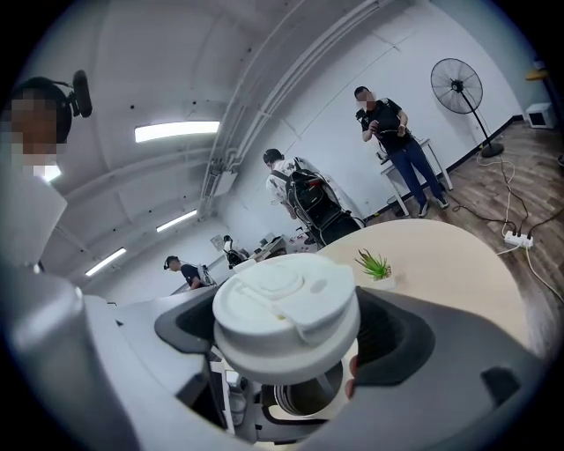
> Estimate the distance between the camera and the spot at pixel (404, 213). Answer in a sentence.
The range from the camera to the spot at pixel (404, 213) is 4.9ft.
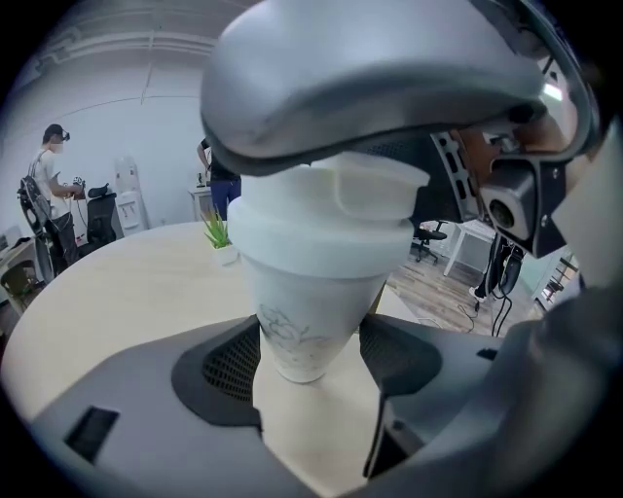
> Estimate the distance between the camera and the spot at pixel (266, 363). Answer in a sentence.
The range from the camera to the spot at pixel (266, 363) is 0.5ft.
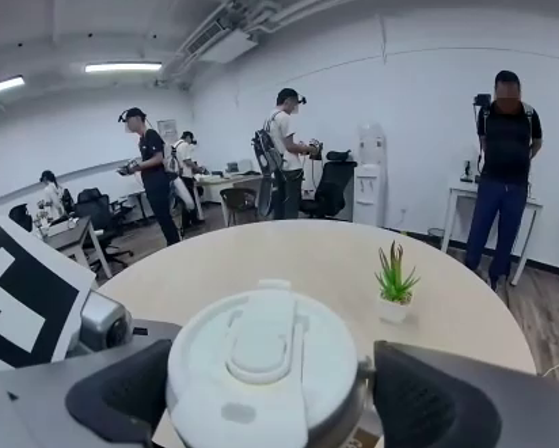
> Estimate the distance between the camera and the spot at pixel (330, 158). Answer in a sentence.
The range from the camera to the spot at pixel (330, 158) is 8.1ft.
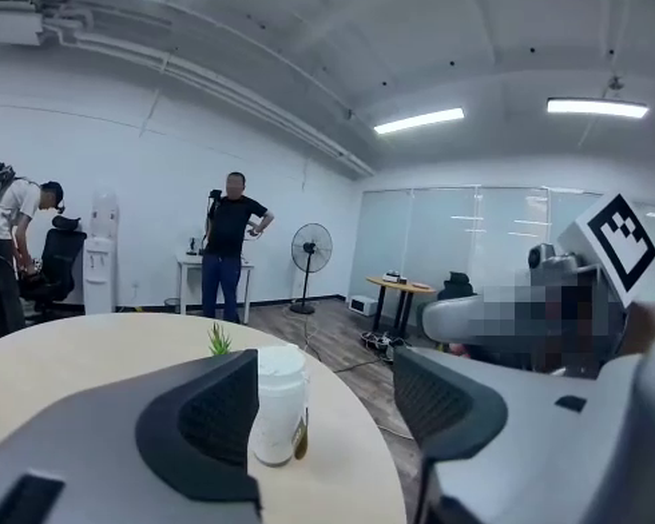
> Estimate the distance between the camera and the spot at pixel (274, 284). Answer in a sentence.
The range from the camera to the spot at pixel (274, 284) is 10.4ft.
